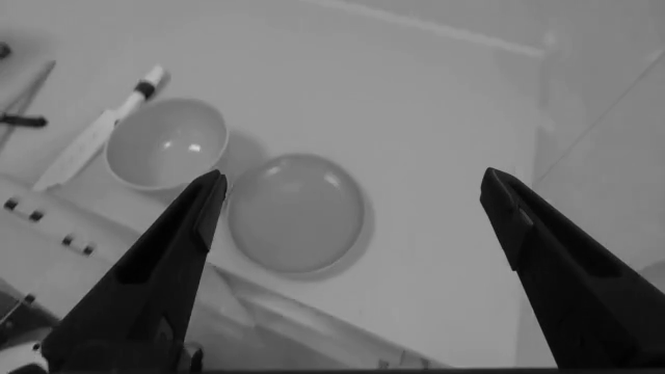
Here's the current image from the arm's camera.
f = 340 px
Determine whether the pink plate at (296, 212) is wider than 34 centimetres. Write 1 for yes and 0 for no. 0
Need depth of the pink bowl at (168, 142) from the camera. 47.3 centimetres
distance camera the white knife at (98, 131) 50.2 centimetres
